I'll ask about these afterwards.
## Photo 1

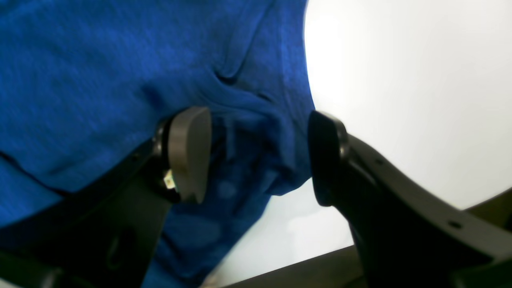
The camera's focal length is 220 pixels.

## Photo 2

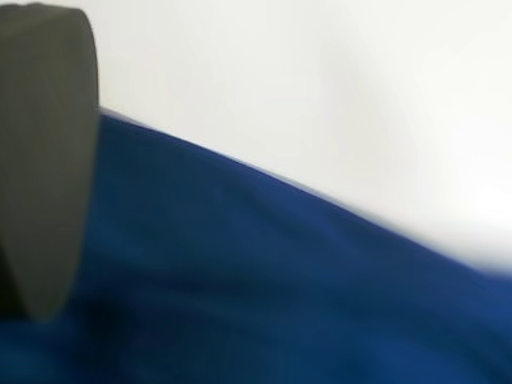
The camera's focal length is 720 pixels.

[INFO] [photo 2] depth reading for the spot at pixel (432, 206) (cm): 29.0
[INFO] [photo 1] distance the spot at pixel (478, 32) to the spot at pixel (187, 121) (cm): 26.7
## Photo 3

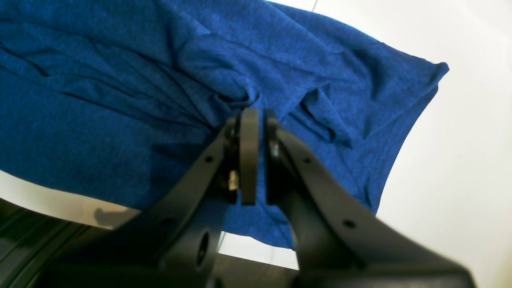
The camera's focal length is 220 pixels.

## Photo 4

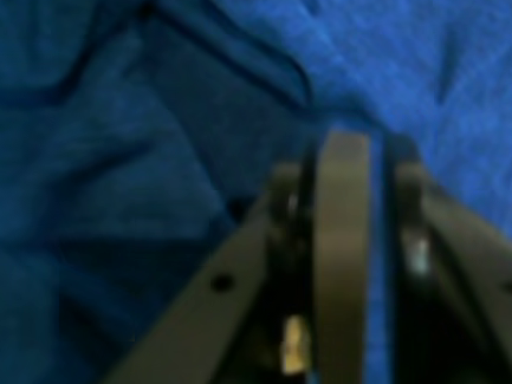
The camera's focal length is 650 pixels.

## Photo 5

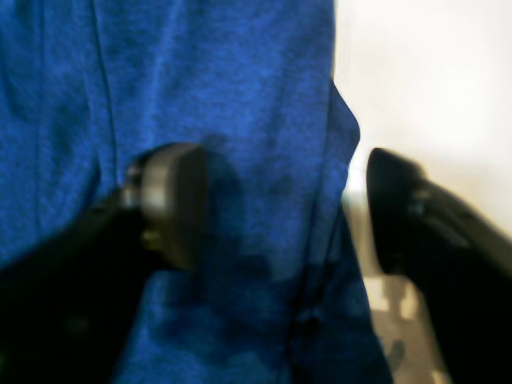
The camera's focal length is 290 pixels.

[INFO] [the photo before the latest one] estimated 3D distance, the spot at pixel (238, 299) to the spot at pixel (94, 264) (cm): 12.4
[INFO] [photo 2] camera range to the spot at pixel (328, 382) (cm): 27.8
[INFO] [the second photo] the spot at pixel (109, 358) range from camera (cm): 28.8
